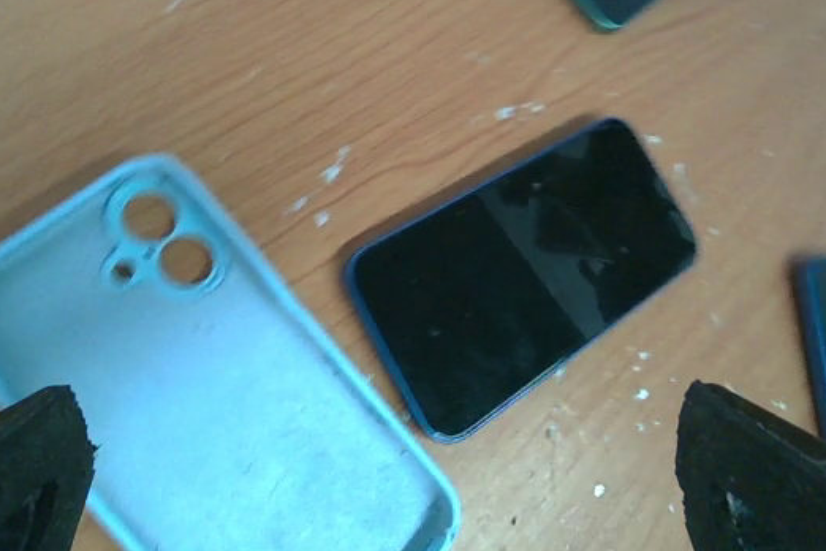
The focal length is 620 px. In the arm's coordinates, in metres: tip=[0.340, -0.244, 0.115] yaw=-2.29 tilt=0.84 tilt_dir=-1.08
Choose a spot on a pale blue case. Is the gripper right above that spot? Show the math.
Pale blue case: pixel (252, 456)
Where the gripper would land: (254, 419)
Offset right in the image ≈ 0.000 m
Offset up in the image ≈ -0.011 m
Image right, in the arm's axes = (cos(yaw), sin(yaw)) = (cos(-2.29), sin(-2.29)) = (-0.659, -0.752)
Image up, in the arm's axes = (-sin(yaw), cos(yaw)) = (0.752, -0.659)
Move = offset right × image right + offset up × image up = 0.000 × (-0.659, -0.752) + (-0.011) × (0.752, -0.659) = (-0.008, 0.007) m
Target = tip + move = (0.340, -0.244) + (-0.008, 0.007) = (0.332, -0.237) m
Distance to move = √((-0.008)² + 0.007²) = 0.011 m
Lined up (within 0.02 m)? 0.011 < 0.02, so yes
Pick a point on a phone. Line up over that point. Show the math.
Phone: pixel (494, 284)
Where the gripper would land: (254, 419)
Offset right in the image ≈ 0.082 m
Offset up in the image ≈ 0.046 m
Image right, in the arm's axes = (cos(yaw), sin(yaw)) = (cos(-2.29), sin(-2.29)) = (-0.659, -0.752)
Image up, in the arm's axes = (-sin(yaw), cos(yaw)) = (0.752, -0.659)
Move = offset right × image right + offset up × image up = 0.082 × (-0.659, -0.752) + 0.046 × (0.752, -0.659) = (-0.019, -0.092) m
Target = tip + move = (0.340, -0.244) + (-0.019, -0.092) = (0.321, -0.336) m
Distance to move = √((-0.019)² + (-0.092)²) = 0.094 m
Lined up before moving (within 0.02 m)? 0.094 ≥ 0.02, so no
